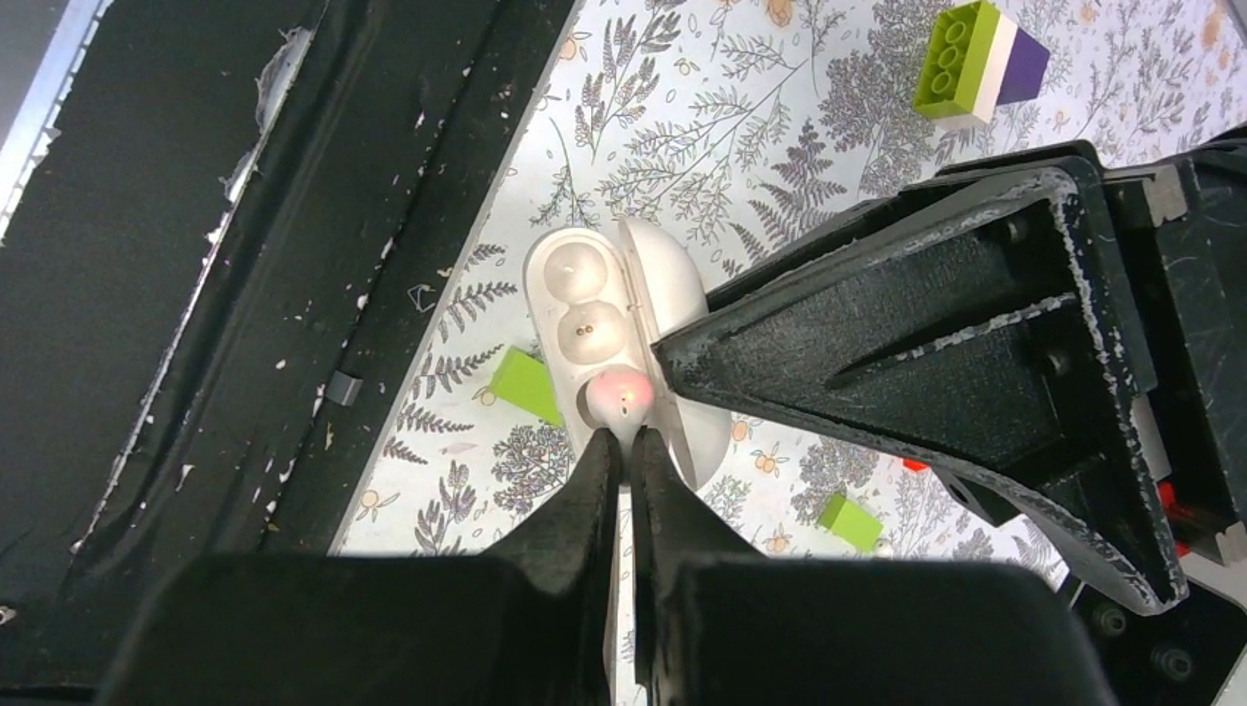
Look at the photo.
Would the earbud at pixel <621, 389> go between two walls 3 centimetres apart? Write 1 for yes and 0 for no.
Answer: 1
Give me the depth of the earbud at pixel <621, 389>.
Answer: 14.3 centimetres
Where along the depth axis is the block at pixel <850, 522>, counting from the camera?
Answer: 44.3 centimetres
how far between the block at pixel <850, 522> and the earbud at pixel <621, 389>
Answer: 35.5 centimetres
